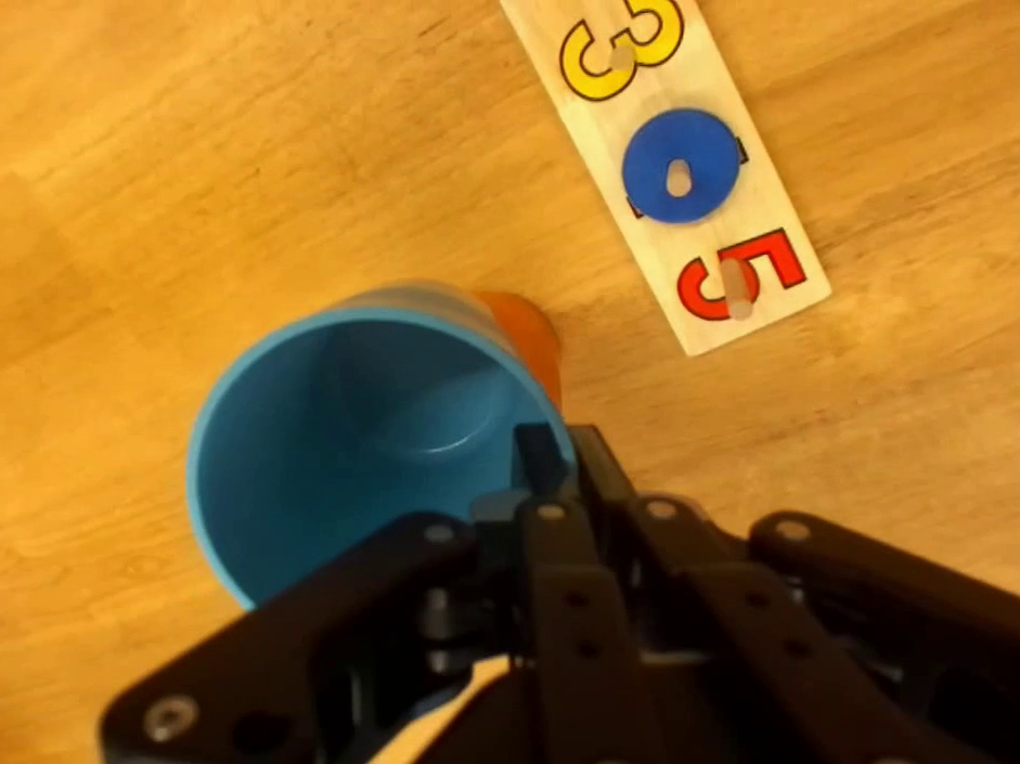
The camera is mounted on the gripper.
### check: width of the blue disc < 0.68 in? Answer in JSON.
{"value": false}

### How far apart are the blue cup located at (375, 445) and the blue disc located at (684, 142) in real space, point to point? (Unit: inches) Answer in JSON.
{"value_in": 5.6}

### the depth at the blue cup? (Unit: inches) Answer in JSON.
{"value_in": 9.5}

